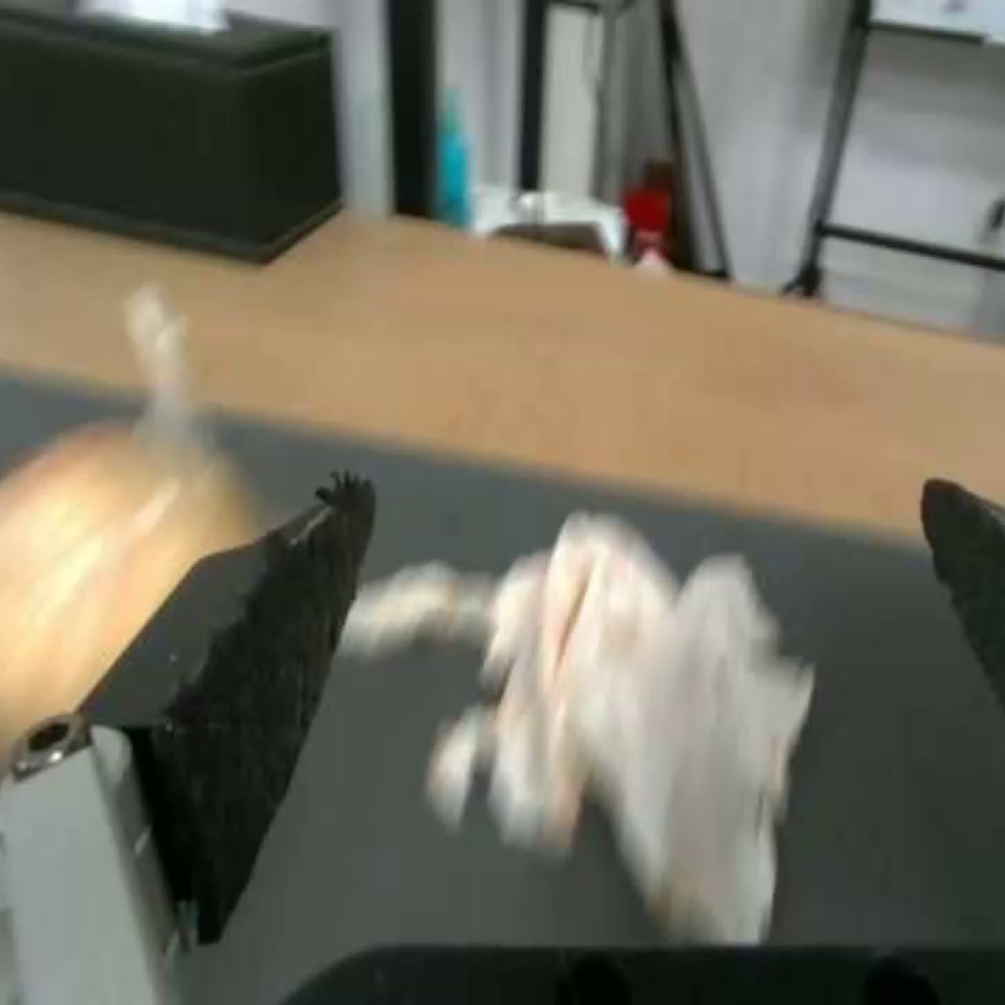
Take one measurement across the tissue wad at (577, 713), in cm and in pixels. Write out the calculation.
True span ≈ 11.8 cm
Edges: (534, 849), (635, 531)
Span in pixels = √((635 − 534)² + (849 − 531)²) = 334 px
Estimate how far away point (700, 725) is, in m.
0.204
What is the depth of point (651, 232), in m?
2.354
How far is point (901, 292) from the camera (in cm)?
264.2
